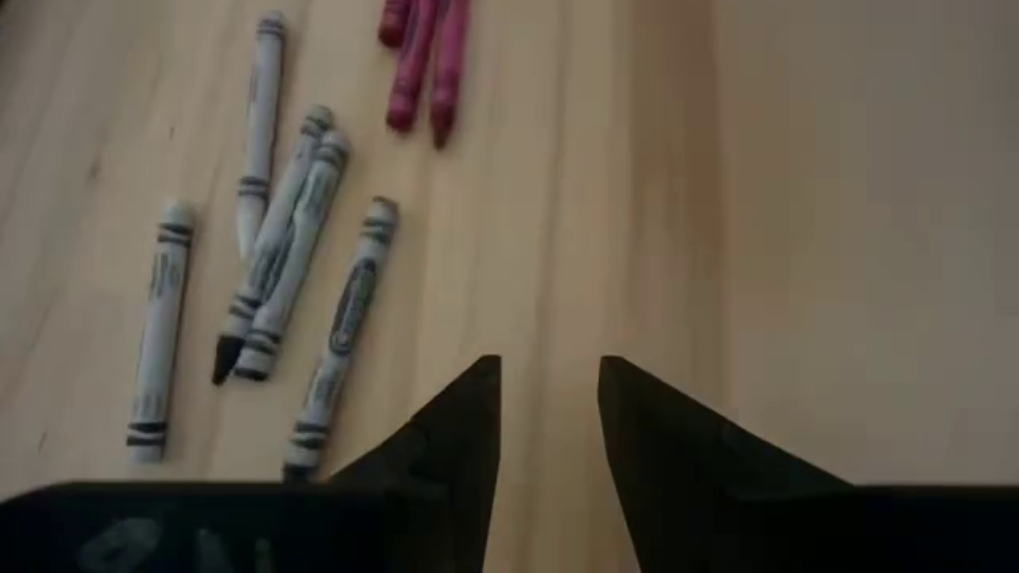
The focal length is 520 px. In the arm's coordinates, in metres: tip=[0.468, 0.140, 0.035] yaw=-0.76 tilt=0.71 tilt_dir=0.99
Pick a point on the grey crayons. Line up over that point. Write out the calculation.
Grey crayons: pixel (261, 253)
Going straight down, the gripper lands at: (569, 401)
Offset right in the picture ≈ -0.087 m
Offset up in the picture ≈ 0.043 m
Picture right, in the arm's axes = (cos(yaw), sin(yaw)) = (cos(-0.76), sin(-0.76)) = (0.725, -0.689)
Picture up, in the arm's axes = (-sin(yaw), cos(yaw)) = (0.689, 0.725)
Move = offset right * picture right + offset up * picture up = -0.087 * (0.725, -0.689) + 0.043 * (0.689, 0.725) = (-0.033, 0.091) m
Goal = tip + move = (0.468, 0.140) + (-0.033, 0.091) = (0.435, 0.231) m
Distance to move = sqrt((-0.033)^2 + 0.091^2) = 0.097 m
Lined up before moving (within 0.02 m)? 0.097 >= 0.02, so no
